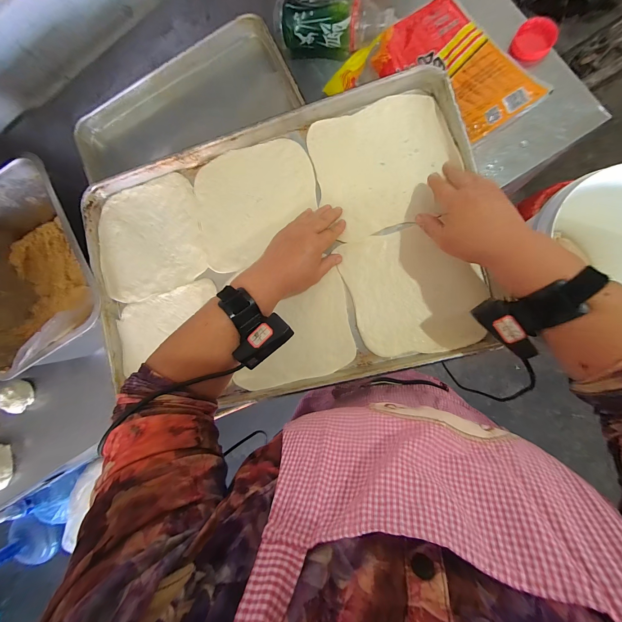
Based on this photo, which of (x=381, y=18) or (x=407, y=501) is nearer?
(x=407, y=501)

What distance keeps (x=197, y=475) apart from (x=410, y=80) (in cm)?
54.4

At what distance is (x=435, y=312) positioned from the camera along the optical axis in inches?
14.93

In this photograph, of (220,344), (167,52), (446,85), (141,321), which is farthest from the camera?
(167,52)

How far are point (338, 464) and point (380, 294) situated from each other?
9.33 inches

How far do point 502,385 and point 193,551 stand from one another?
136.1 cm

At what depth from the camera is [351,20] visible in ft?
1.60

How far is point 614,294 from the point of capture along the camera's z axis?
232mm

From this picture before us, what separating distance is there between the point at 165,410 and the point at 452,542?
258 millimetres

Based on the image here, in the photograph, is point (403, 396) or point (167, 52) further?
point (167, 52)

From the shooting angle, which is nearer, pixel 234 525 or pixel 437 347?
pixel 234 525

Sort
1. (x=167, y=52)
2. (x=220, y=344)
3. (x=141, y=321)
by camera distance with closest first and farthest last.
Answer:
1. (x=220, y=344)
2. (x=141, y=321)
3. (x=167, y=52)

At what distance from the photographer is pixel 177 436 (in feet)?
0.84

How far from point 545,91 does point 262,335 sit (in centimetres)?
59.2

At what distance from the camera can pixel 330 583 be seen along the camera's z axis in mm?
162

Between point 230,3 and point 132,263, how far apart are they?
0.63 meters

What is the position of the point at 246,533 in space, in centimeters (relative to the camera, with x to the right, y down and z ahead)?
(-4.5, 15.5, 18.8)

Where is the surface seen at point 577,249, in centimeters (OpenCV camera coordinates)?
(81.3, -18.9, 82.5)

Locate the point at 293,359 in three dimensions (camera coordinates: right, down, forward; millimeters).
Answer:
(-27, 74, 415)

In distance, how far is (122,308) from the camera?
0.46m

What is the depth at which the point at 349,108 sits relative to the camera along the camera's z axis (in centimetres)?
40.4

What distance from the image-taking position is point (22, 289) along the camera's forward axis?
58.5cm

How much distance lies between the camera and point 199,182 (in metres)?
0.45
